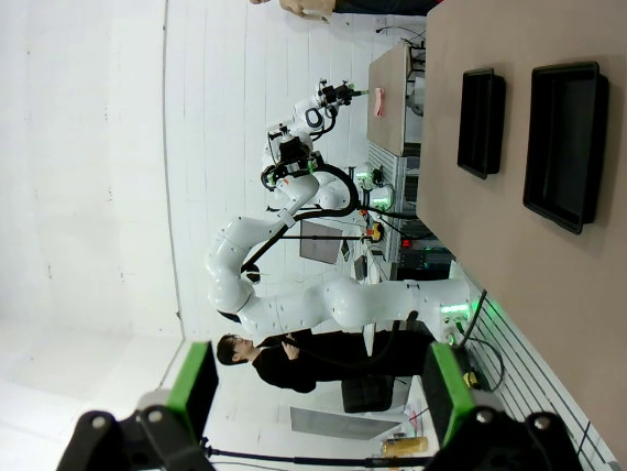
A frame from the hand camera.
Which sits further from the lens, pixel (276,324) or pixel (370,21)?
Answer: pixel (370,21)
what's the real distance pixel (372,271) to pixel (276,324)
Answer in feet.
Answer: 4.7
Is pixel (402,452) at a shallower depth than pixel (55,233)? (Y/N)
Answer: Y
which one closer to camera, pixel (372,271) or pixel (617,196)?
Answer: pixel (617,196)
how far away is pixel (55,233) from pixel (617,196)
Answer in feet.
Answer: 14.0
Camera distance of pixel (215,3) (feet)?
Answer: 9.9
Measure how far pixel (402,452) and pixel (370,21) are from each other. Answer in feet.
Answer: 11.2
